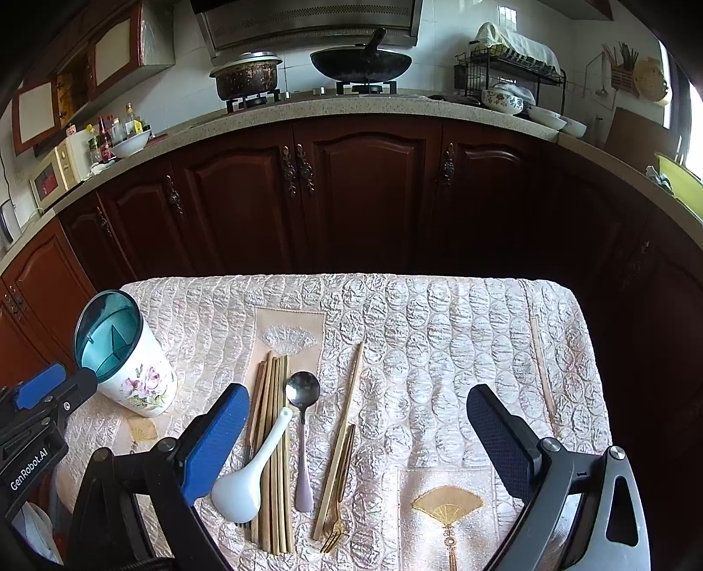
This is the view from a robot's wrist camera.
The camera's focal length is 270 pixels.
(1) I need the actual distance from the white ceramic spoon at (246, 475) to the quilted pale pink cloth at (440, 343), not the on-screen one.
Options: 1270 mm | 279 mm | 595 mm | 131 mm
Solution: 279 mm
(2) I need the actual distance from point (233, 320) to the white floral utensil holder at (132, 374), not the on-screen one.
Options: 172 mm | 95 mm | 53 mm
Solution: 172 mm
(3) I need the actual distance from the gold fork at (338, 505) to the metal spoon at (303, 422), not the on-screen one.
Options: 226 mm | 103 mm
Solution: 103 mm
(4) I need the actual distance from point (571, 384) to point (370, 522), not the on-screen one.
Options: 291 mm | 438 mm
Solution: 291 mm
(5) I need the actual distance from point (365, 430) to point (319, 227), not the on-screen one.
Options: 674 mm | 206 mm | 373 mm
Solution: 674 mm
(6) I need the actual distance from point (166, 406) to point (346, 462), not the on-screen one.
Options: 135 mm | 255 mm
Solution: 255 mm
